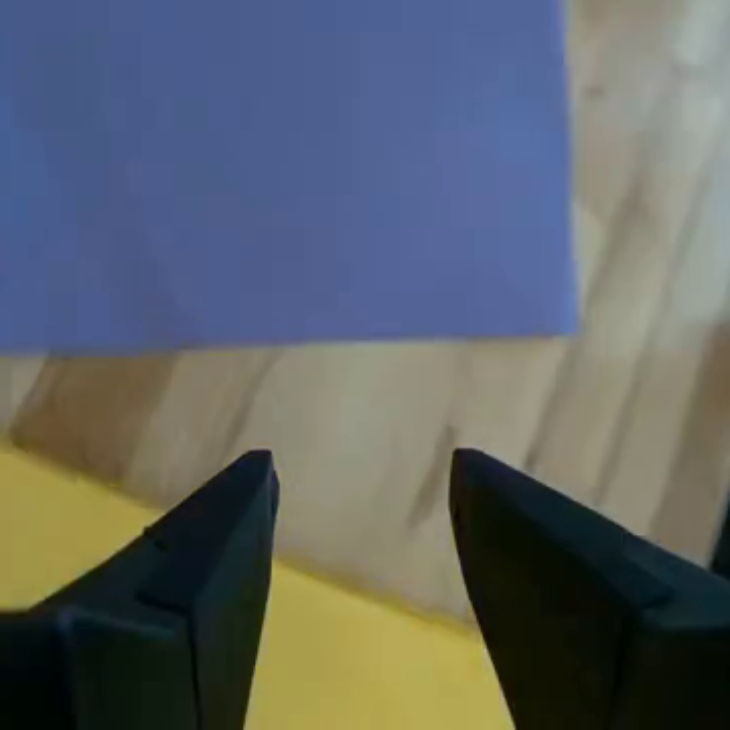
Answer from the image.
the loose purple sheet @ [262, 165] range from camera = 21cm
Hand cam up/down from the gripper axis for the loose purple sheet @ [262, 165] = up
